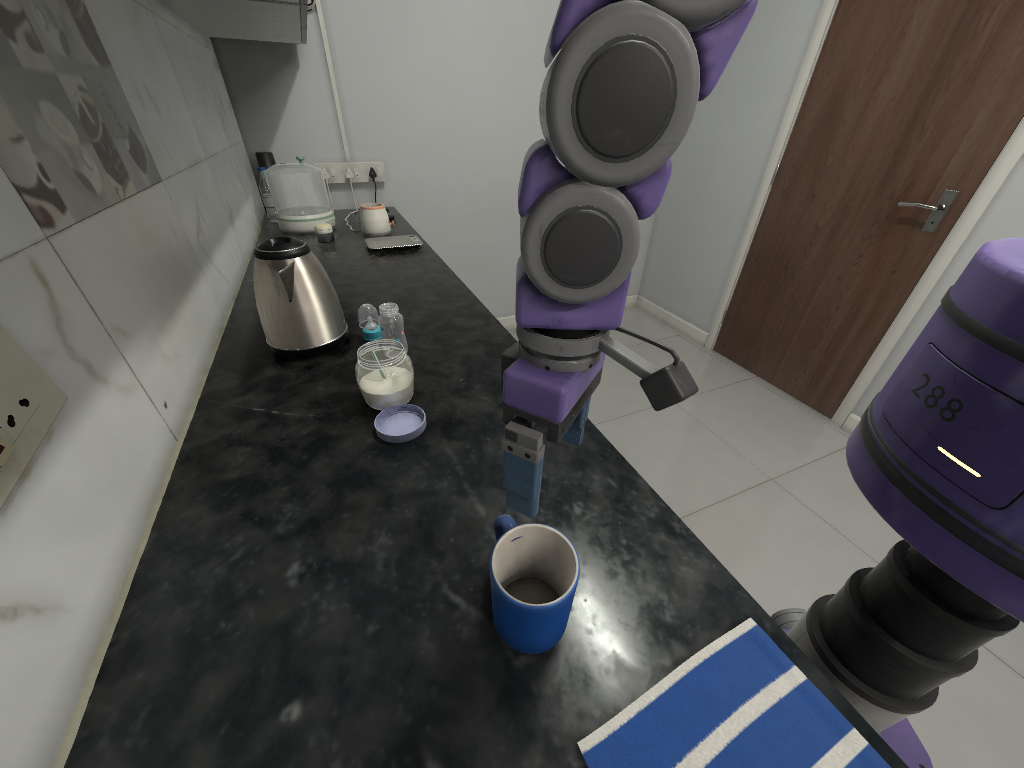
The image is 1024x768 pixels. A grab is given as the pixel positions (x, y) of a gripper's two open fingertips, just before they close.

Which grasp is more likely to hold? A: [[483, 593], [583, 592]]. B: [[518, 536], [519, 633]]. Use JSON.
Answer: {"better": "A", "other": "blocked"}

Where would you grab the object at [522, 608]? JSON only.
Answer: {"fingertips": [[483, 591], [582, 590]]}

